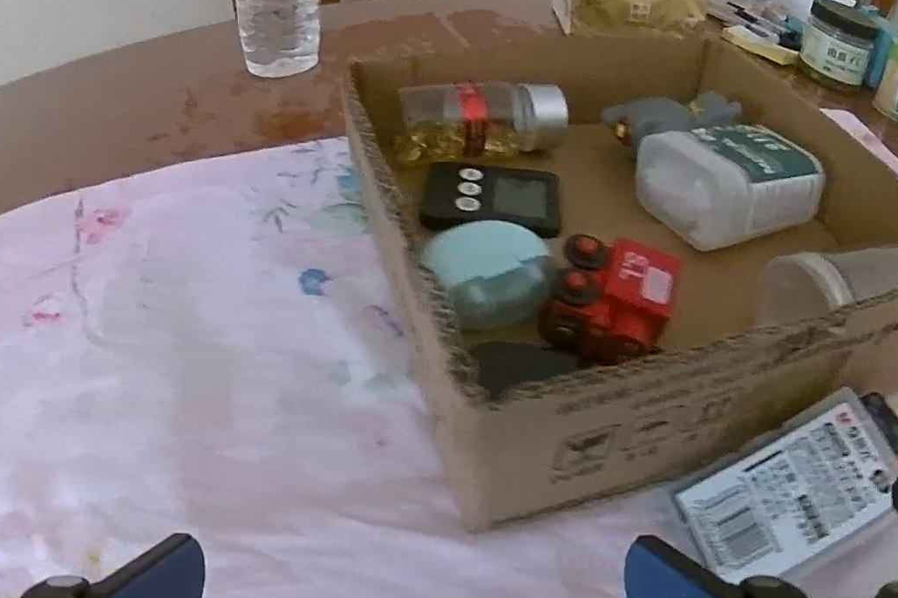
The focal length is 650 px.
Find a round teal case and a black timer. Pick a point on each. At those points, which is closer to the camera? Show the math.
Round teal case: at (488, 276), depth ≈ 24.8 cm
Black timer: at (493, 198), depth ≈ 30.6 cm
Depths: 24.8 < 30.6
Answer: round teal case
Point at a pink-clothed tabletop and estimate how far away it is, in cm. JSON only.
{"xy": [118, 359], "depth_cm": 27.3}
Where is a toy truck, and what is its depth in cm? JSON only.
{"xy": [615, 298], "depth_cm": 23.6}
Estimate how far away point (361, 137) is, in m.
0.27
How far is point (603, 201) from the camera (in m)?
0.32
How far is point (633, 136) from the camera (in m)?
0.31
